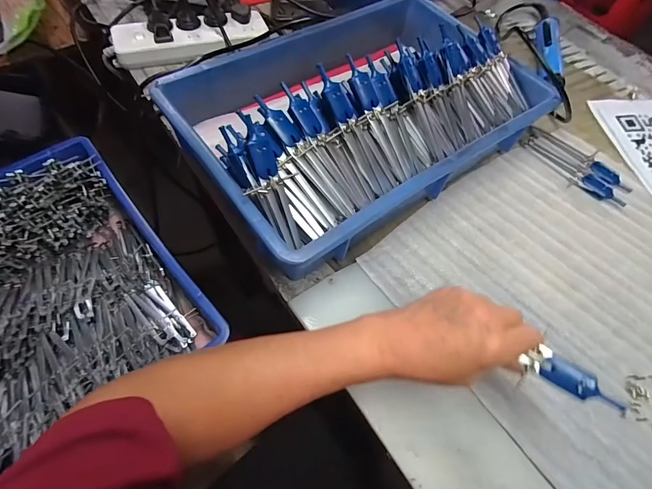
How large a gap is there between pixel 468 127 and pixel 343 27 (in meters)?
0.239

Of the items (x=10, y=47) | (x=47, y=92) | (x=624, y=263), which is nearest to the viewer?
(x=624, y=263)

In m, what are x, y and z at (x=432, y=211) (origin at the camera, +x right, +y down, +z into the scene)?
(0.130, -0.040, 0.443)

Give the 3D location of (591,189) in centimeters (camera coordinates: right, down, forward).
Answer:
(35.1, -7.2, 47.9)

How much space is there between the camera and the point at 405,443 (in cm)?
31.2

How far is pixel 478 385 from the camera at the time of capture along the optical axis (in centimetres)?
33.6

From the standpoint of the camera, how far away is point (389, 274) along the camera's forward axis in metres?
0.394

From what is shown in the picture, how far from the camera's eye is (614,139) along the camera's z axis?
54.6 centimetres

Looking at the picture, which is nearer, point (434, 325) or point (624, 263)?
point (434, 325)

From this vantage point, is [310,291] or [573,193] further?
[573,193]

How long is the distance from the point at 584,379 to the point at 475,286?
5.51 inches

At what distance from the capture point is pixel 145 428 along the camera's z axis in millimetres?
209

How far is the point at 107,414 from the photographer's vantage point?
0.211 metres

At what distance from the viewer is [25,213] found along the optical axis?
20.25 inches

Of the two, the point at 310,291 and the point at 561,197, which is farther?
the point at 561,197

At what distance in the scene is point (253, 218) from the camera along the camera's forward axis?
0.331 m

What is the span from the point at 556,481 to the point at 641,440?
97mm

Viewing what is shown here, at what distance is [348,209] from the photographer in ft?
1.210

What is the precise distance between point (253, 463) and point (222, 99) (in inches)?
16.83

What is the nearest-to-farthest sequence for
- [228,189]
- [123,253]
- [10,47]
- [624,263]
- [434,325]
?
[434,325] < [228,189] < [624,263] < [123,253] < [10,47]

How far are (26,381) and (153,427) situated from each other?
1.142ft

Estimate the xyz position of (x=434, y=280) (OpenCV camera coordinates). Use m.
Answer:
(0.118, 0.038, 0.397)
